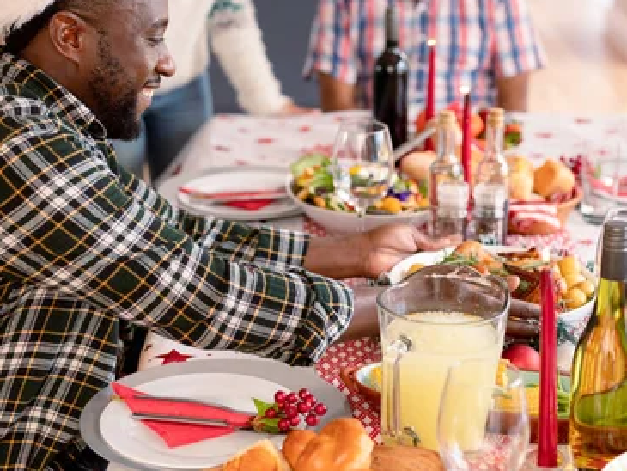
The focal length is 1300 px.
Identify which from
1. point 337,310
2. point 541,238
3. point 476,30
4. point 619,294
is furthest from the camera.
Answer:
point 476,30

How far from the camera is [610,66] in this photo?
6403 millimetres

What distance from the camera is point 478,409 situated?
104 centimetres

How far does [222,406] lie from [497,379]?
0.29 metres

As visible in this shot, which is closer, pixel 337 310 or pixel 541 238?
pixel 337 310

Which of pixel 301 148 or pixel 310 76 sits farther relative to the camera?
pixel 310 76

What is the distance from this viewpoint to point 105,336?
60.2 inches

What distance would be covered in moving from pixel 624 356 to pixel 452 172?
2.34 feet

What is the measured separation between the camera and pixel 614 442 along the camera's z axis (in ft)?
4.14

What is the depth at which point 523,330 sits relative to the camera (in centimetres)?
151

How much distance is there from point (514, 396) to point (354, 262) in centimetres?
79

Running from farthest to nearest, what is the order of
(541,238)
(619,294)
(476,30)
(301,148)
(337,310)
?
(476,30) → (301,148) → (541,238) → (337,310) → (619,294)

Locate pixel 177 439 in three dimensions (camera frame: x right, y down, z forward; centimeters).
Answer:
(-14, 21, 132)

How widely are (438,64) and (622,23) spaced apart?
3.92 m

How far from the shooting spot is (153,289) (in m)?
1.43

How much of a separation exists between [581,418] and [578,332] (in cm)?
28

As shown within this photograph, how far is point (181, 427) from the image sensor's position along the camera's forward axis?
4.41 feet

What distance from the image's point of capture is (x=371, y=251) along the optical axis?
5.95 ft

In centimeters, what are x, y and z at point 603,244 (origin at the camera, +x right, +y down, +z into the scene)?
(27, 1, 119)

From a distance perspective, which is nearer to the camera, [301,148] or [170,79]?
[301,148]

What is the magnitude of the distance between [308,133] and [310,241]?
2.68 ft

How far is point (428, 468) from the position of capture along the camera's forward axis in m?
1.13

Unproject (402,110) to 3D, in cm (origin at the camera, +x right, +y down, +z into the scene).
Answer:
(17, -23, 245)
